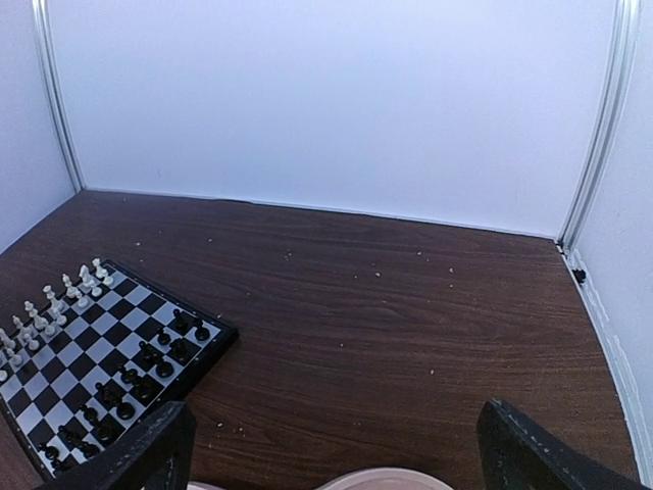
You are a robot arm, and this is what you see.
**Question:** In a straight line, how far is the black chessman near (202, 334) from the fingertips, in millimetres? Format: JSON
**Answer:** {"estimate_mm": 313}

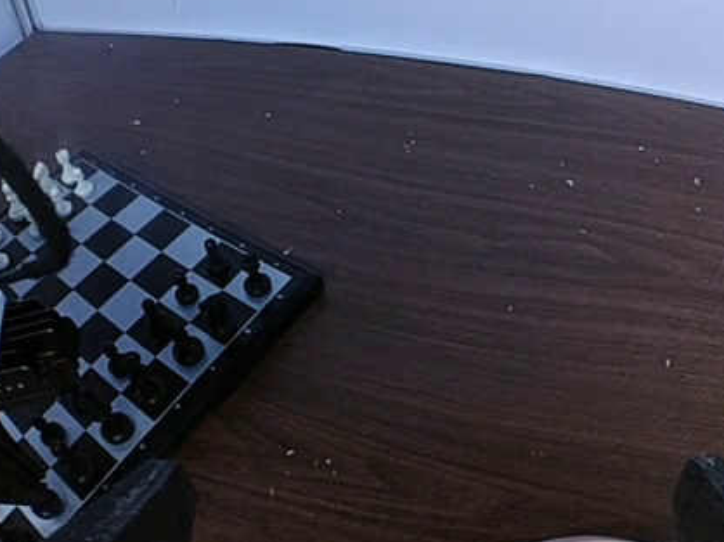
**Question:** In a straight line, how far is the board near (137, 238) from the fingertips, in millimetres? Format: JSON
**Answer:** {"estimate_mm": 365}

